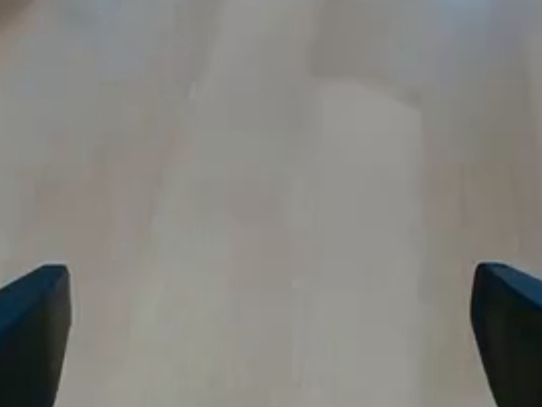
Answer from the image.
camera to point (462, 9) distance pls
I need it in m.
0.317
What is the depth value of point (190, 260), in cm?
22.9
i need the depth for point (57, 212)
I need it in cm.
23.6
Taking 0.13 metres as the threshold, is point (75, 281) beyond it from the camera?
Yes
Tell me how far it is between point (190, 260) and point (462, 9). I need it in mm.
186
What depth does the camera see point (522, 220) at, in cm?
24.8
